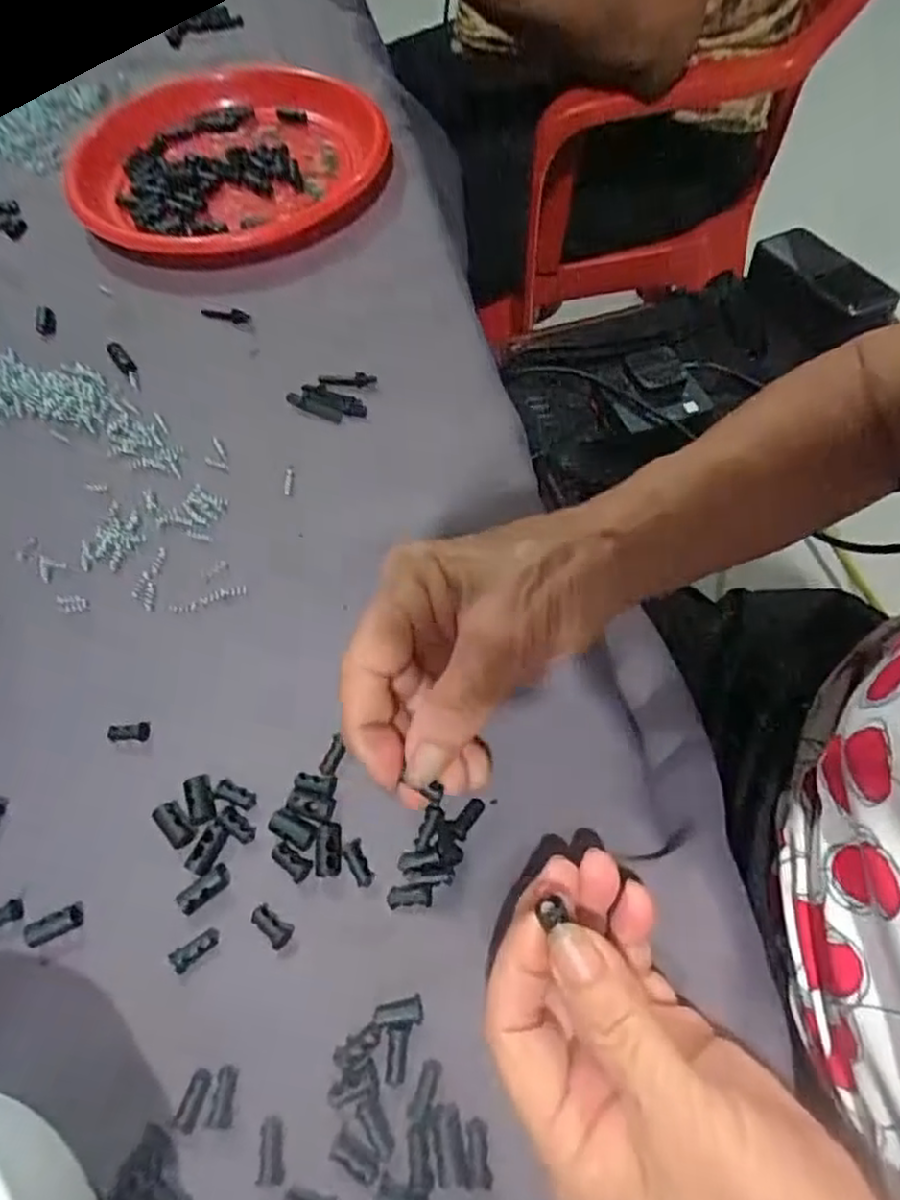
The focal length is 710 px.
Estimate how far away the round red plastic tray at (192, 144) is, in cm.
51.3
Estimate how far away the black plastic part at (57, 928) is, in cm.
27.0
